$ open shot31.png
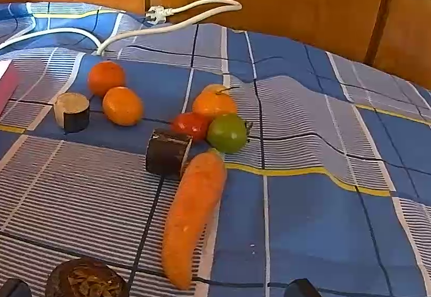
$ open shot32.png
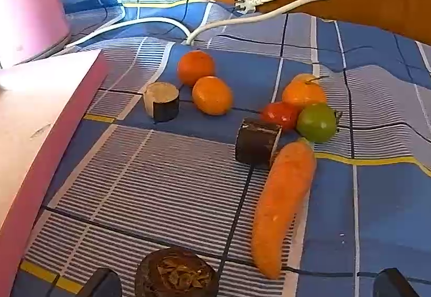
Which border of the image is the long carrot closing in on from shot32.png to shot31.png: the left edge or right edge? left edge
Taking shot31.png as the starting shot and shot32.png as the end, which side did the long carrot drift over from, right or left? left
